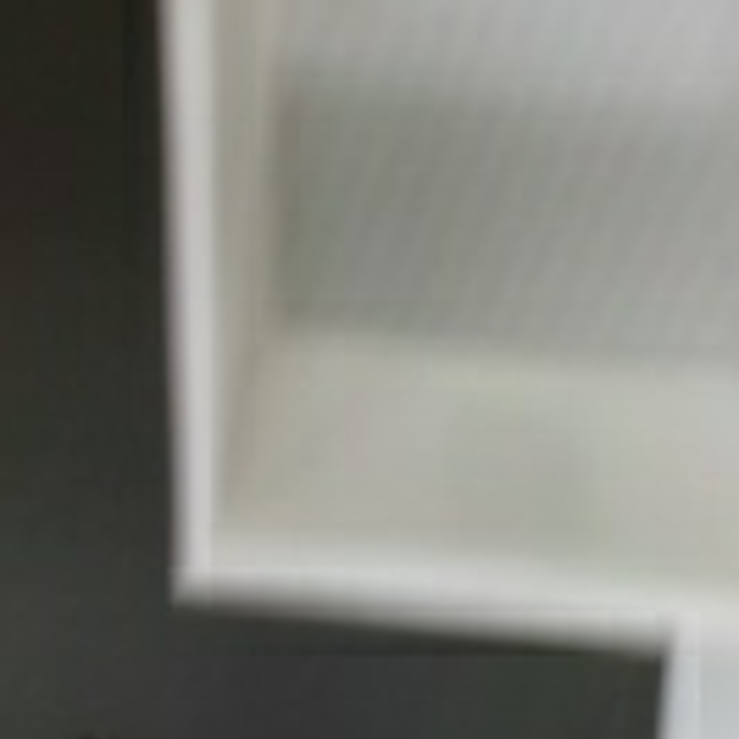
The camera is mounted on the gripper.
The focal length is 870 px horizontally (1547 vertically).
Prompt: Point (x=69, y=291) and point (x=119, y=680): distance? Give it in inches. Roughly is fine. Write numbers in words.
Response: Two inches

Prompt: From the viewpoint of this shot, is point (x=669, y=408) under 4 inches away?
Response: No

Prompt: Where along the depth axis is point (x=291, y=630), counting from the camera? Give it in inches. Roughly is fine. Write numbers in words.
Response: Seven inches

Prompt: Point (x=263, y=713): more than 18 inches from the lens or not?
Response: No

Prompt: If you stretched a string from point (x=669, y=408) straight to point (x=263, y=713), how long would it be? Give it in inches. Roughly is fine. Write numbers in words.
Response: Four inches

